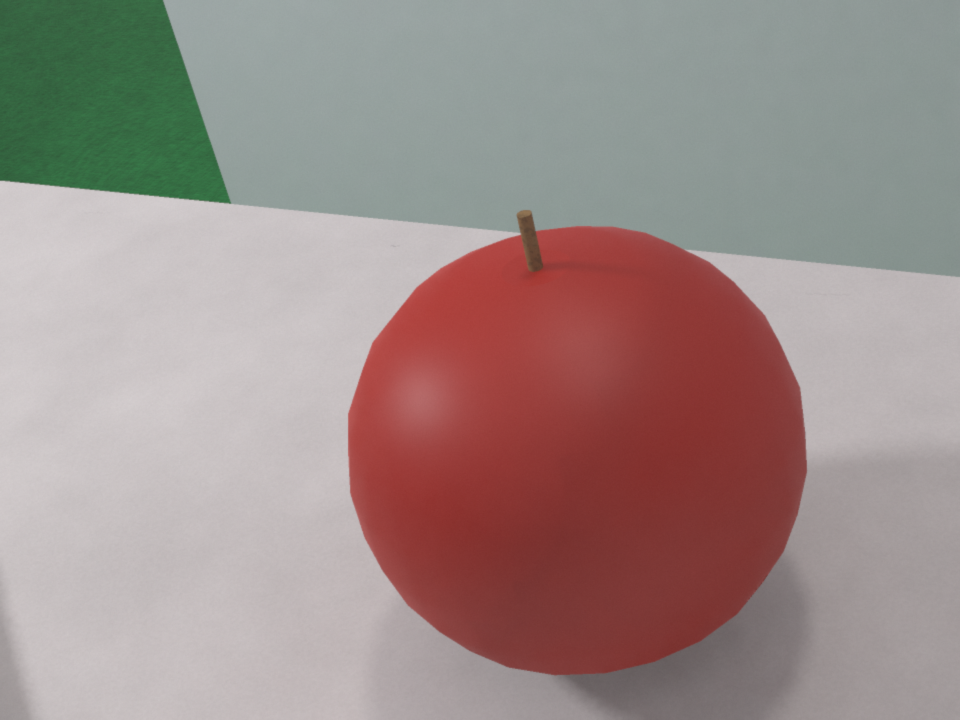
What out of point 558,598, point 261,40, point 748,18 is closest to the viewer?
point 558,598

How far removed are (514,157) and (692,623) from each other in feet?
2.022

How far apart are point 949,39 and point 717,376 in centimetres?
49.1

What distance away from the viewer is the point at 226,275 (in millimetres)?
431

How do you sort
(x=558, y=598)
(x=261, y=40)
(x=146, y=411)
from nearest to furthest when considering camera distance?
(x=558, y=598) < (x=146, y=411) < (x=261, y=40)

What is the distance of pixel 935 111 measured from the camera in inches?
27.26

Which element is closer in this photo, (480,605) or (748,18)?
(480,605)

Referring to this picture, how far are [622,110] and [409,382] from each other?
1.852ft

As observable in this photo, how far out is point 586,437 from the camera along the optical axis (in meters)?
0.226

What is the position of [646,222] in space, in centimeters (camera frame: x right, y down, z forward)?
(9.1, -7.5, 81.6)

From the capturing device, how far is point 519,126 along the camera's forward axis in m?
0.824

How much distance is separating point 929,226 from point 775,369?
1.696ft

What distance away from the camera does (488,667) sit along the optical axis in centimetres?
27.7

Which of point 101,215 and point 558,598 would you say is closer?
point 558,598

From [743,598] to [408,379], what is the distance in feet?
0.218

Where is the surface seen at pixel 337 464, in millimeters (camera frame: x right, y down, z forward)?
(-32, 24, 341)

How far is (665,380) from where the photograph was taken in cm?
23.0

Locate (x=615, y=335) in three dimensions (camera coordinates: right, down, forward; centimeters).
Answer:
(2.1, -0.4, 23.2)

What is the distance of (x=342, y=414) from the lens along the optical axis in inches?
14.11

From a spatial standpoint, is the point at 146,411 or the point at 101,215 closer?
the point at 146,411

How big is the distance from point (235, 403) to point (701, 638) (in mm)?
160

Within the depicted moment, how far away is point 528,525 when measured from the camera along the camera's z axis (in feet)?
0.748

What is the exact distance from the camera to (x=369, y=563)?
310 millimetres
